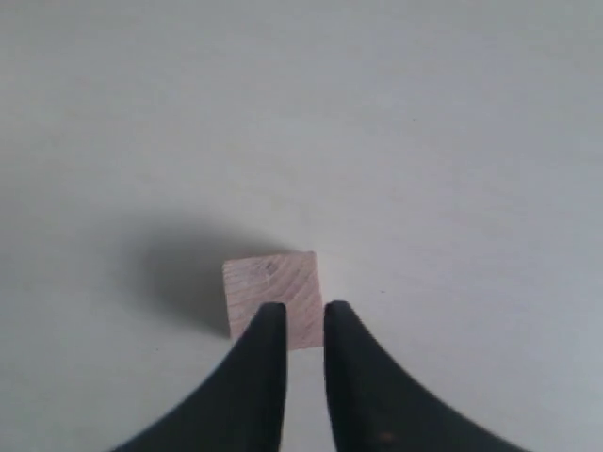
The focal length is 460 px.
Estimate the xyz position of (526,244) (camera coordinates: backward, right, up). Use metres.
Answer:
(-0.236, 0.114, -0.018)

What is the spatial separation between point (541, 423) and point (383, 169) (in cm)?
14.2

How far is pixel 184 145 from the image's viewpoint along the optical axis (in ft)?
0.769

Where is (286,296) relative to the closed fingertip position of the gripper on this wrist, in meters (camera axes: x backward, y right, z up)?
(-0.065, -0.007, -0.001)

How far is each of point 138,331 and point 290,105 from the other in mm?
134

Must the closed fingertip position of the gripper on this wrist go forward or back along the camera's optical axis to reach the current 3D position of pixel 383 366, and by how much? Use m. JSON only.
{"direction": "back", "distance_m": 0.035}

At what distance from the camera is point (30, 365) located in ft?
0.707

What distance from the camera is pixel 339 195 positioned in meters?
0.235

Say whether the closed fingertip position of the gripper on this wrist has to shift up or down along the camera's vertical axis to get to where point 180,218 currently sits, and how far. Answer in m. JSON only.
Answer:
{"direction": "up", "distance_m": 0.028}

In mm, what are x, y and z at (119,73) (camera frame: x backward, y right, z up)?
(-238, -92, 68)

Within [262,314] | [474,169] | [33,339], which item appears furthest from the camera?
[474,169]

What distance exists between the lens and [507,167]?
242 millimetres

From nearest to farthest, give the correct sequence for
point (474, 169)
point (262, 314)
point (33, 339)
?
1. point (262, 314)
2. point (33, 339)
3. point (474, 169)

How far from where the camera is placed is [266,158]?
9.28 inches

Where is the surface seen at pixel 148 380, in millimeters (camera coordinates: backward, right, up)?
(-217, -70, -80)

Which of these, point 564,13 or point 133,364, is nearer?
point 133,364

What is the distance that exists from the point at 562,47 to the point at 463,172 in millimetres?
92

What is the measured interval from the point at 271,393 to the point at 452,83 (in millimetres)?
210

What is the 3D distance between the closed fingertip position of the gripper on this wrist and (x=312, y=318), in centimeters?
6.5

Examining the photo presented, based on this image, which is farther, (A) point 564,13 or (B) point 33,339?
(A) point 564,13

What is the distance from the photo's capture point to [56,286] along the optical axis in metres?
0.221

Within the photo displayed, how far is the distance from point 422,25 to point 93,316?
22.3cm

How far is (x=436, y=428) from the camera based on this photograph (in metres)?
0.065

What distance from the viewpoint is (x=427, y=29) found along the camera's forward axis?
0.826 ft

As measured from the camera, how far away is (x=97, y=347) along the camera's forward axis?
0.715 feet

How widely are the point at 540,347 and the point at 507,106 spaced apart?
0.123 m

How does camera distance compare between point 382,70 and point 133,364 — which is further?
point 382,70
